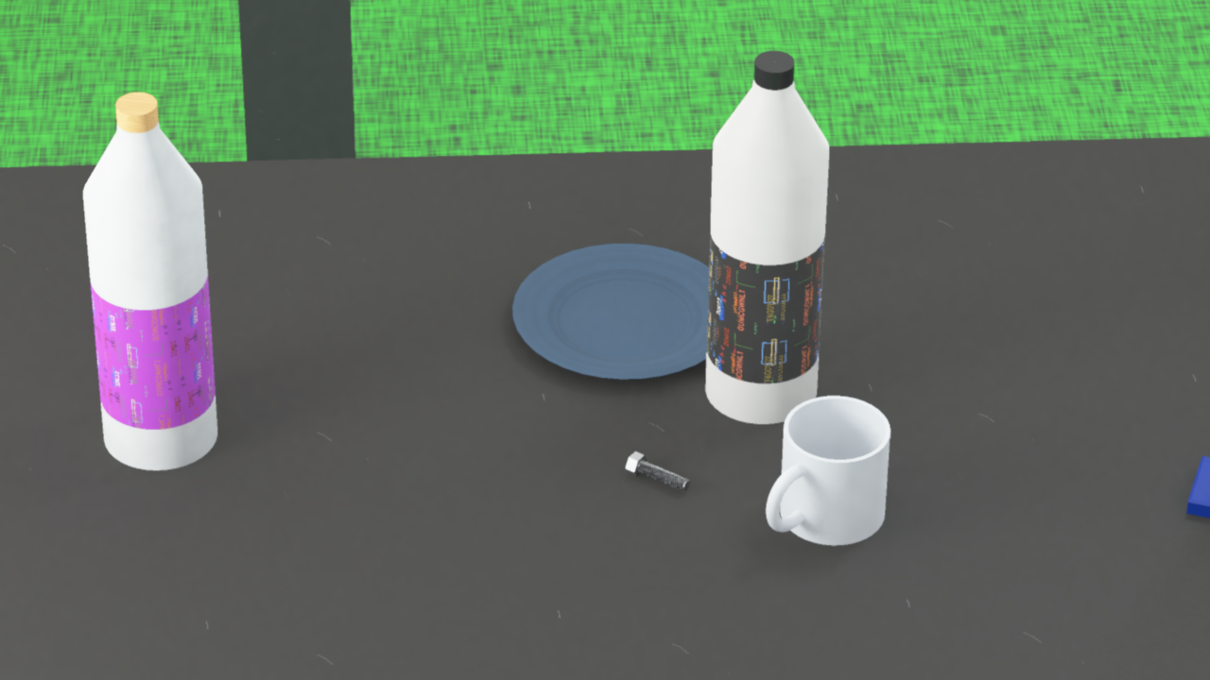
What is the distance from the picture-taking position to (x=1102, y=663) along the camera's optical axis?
297.3 centimetres

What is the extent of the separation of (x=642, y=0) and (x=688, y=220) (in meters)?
1.78

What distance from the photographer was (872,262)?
3.36 meters

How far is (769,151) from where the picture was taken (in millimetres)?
3046

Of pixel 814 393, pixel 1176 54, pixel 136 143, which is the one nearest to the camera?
pixel 136 143

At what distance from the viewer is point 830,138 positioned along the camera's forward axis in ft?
16.13

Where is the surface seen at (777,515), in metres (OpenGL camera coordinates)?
(0.128, -0.131, -3.037)

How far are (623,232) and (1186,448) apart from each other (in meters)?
0.52

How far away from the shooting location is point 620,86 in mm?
5001

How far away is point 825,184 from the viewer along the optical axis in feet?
10.13

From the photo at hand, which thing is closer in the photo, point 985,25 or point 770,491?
point 770,491

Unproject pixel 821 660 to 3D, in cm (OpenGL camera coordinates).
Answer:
(15.8, -23.4, -297.3)

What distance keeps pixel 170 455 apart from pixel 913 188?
706 mm

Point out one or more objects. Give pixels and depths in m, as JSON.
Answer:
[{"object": "mug", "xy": [832, 471], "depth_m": 3.033}, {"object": "bottle", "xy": [767, 250], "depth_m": 3.089}]

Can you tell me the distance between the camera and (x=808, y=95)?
16.367ft

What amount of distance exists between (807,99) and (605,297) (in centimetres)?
170.7

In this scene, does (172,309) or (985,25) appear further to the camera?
(985,25)

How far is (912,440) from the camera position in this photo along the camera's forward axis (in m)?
3.18
